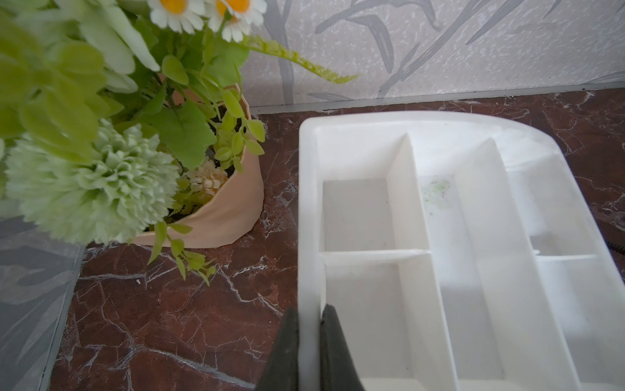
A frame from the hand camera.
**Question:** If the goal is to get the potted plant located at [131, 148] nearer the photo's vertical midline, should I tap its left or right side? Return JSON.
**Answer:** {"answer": "left"}

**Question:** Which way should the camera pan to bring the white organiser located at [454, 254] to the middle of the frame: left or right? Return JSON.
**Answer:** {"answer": "right"}

